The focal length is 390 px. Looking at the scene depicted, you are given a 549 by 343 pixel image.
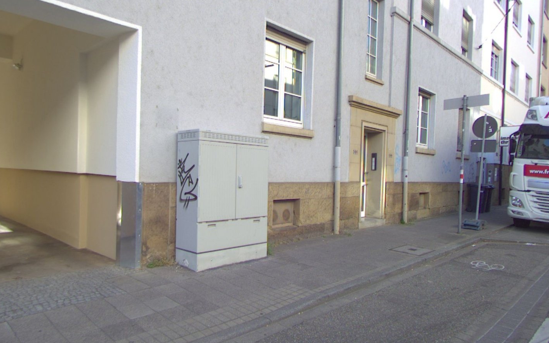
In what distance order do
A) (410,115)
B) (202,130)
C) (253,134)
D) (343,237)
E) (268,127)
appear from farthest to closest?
(410,115) → (343,237) → (268,127) → (253,134) → (202,130)

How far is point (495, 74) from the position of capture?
19.1 metres

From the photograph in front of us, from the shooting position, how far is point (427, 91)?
12.8 m

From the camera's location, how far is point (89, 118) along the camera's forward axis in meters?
5.91

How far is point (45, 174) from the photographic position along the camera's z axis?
7093mm

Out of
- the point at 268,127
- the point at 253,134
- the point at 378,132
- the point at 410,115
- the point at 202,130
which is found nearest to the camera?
the point at 202,130

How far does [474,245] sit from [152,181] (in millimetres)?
6911

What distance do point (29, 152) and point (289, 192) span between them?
17.9ft

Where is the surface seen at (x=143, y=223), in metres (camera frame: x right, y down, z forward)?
(-1.74, 0.67, 4.95)

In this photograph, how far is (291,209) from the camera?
768cm

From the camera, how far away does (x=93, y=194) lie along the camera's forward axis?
595 cm

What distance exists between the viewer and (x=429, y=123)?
13108 millimetres

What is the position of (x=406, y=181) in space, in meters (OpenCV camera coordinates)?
(3.65, 0.27, 11.22)

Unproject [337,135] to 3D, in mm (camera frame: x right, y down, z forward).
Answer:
(1343, -750, 8529)

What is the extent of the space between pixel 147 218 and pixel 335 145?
15.6 ft

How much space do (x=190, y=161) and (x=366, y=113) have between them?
5.56 meters

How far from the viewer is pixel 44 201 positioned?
7100mm

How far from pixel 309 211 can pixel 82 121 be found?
4477 mm

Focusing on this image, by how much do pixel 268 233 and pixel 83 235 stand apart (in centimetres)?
315

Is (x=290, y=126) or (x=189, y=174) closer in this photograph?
(x=189, y=174)

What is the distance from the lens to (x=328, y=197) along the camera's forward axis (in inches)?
327

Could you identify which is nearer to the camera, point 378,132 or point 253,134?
point 253,134

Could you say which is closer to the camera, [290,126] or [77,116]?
[77,116]
